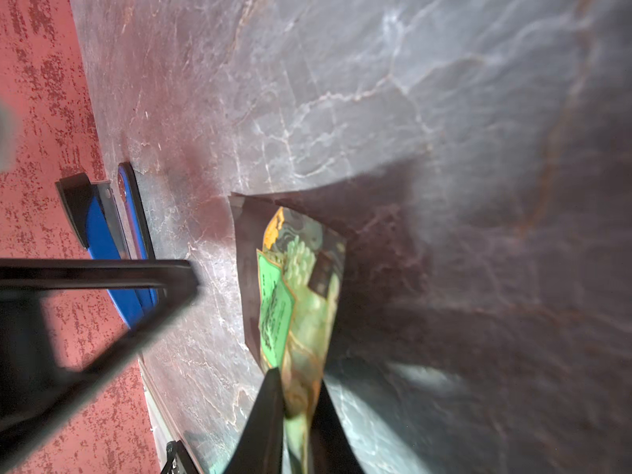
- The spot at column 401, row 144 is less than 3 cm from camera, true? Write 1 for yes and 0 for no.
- 0
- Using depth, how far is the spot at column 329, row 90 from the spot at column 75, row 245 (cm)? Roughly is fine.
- around 50 cm
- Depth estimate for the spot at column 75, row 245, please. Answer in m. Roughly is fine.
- around 0.39 m
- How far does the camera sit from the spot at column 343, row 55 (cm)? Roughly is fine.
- around 7 cm
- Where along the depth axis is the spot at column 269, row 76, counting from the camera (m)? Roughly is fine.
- around 0.09 m
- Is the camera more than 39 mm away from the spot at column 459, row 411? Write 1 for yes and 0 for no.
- 1
